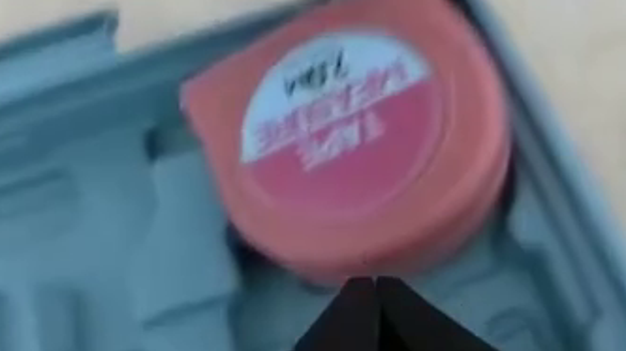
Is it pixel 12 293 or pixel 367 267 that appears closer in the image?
pixel 367 267

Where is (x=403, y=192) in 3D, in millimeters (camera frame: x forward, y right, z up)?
(104, 15, -3)

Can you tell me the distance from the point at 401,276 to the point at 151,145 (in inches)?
2.92

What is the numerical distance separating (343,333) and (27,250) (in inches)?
3.78

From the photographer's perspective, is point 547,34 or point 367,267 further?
point 547,34

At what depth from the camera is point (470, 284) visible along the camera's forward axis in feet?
0.404

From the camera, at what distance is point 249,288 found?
0.429 ft

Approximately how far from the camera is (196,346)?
4.89 inches

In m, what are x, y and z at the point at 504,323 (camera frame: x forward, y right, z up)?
(0.120, 0.038, -0.029)

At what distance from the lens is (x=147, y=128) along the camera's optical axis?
0.498 feet

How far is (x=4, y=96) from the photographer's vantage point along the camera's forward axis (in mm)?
148

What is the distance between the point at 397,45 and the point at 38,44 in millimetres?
114

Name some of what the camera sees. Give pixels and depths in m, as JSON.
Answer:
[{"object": "round red tape measure", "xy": [348, 128], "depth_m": 0.111}]

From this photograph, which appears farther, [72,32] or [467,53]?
[72,32]

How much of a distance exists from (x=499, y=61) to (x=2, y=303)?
0.120 m

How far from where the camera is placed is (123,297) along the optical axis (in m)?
0.134

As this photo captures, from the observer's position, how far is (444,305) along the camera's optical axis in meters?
0.122

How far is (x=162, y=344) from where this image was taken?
12.6cm
